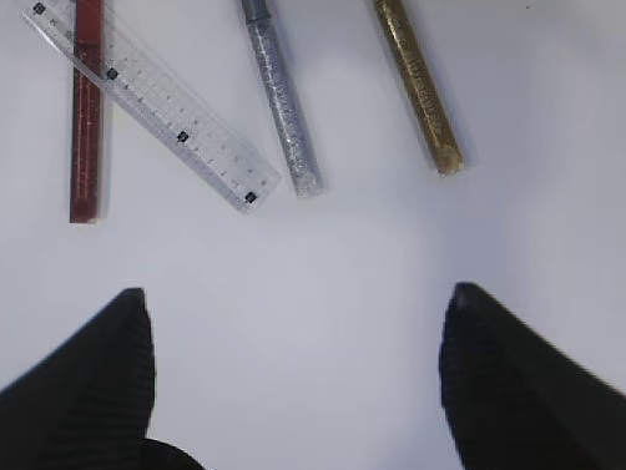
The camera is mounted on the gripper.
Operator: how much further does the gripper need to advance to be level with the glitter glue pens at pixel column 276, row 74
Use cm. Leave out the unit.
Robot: 21.5
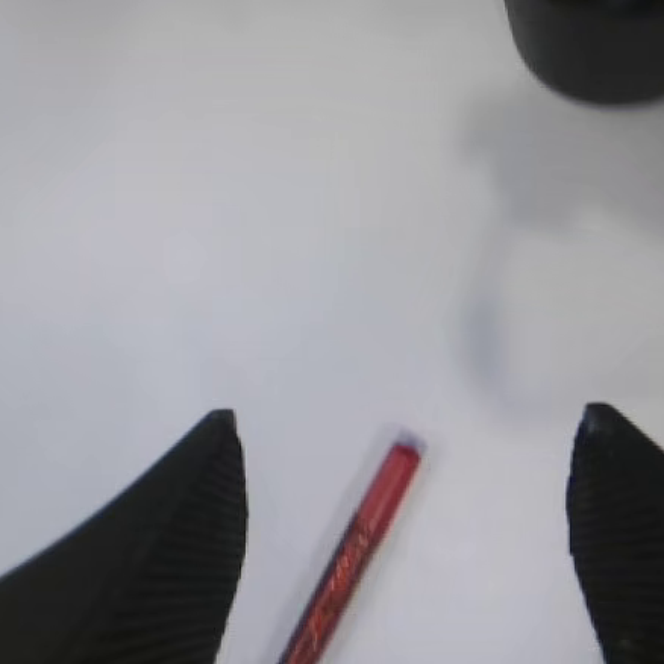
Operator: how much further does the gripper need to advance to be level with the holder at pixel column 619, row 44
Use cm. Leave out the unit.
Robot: 8.1
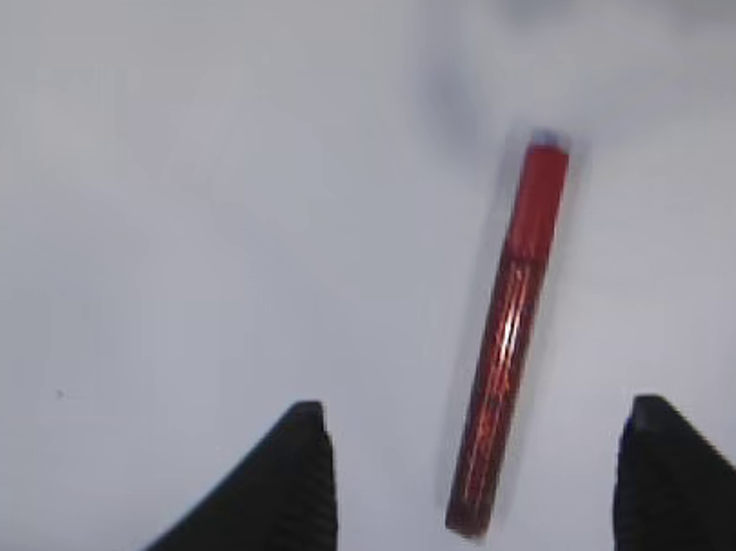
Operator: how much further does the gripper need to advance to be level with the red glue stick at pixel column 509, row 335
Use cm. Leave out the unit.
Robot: 12.5
